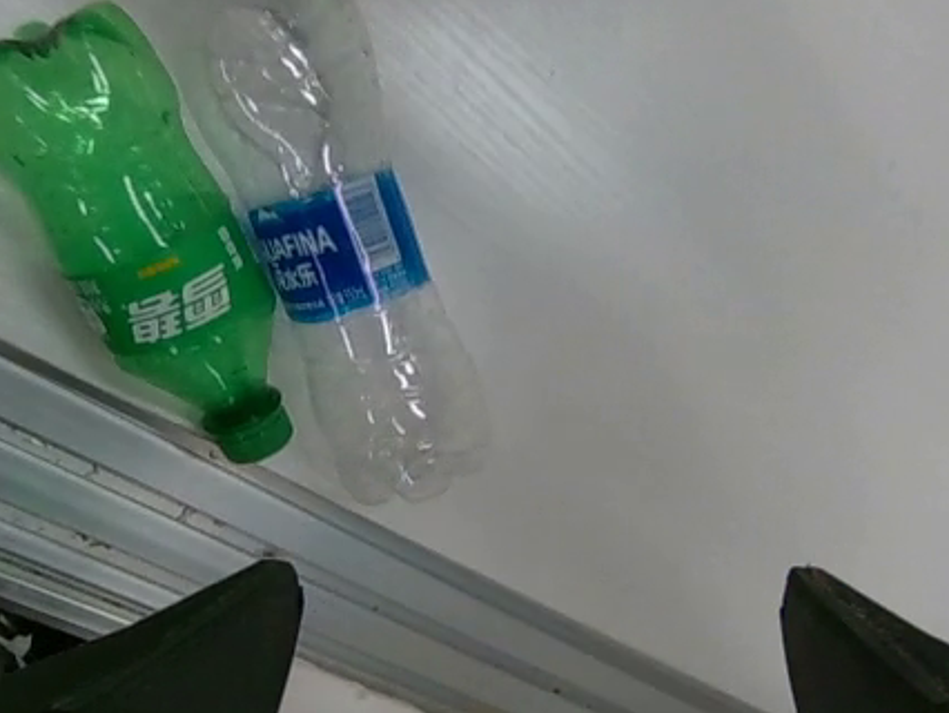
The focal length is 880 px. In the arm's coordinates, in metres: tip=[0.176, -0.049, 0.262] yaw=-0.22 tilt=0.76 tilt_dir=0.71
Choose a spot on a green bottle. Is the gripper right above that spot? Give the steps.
Green bottle: pixel (65, 103)
Where the gripper would land: (271, 378)
Error right in the picture ≈ -0.058 m
Error up in the picture ≈ 0.093 m
Picture right, in the arm's axes = (cos(yaw), sin(yaw)) = (cos(-0.22), sin(-0.22)) = (0.976, -0.218)
Picture up, in the arm's axes = (-sin(yaw), cos(yaw)) = (0.218, 0.976)
Move = error right × picture right + error up × picture up = -0.058 × (0.976, -0.218) + 0.093 × (0.218, 0.976) = (-0.036, 0.103) m
New position = tip + move = (0.176, -0.049) + (-0.036, 0.103) = (0.140, 0.054) m
Distance to move = √((-0.036)² + 0.103²) = 0.109 m
Lined up (within 0.02 m)? 0.109 ≥ 0.02, so no
